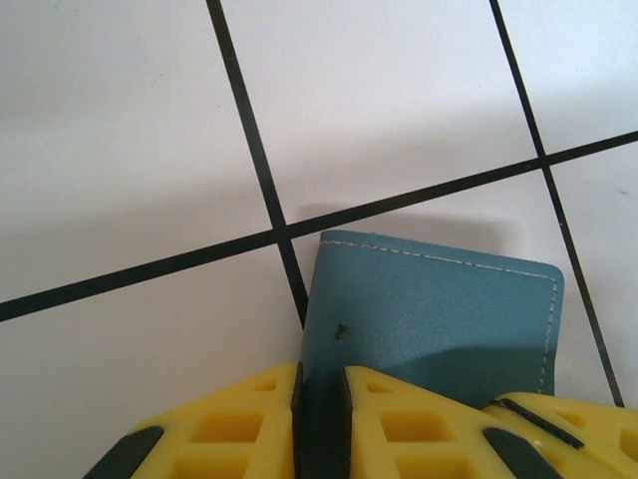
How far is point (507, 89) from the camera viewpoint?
138mm

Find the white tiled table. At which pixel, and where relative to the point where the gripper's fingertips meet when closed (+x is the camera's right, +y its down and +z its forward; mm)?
[121, 129], offset (-50, -62, 3)

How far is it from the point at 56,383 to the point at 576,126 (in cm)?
18.3

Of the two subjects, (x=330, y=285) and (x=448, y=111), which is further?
(x=448, y=111)

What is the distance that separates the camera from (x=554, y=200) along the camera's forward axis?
14.0 cm

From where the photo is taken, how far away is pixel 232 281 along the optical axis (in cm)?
10.2

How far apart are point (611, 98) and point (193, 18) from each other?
158 millimetres

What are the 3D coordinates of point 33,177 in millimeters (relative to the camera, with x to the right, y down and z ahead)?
(-66, -15, 90)

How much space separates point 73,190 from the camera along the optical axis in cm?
9.2

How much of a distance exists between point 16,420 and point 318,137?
9.9cm

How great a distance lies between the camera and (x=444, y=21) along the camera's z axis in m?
0.13

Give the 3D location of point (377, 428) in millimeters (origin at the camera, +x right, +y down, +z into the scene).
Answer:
(10, 30, 64)

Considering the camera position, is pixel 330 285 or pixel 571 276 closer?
pixel 330 285

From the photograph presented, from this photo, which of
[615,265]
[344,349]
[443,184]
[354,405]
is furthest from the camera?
[615,265]

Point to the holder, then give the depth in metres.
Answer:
(440, 299), 0.096 metres

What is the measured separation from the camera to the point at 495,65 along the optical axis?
0.452 feet

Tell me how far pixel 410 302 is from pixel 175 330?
0.188 ft

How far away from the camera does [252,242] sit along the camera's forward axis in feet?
0.34

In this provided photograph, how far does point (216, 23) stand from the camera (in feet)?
0.35
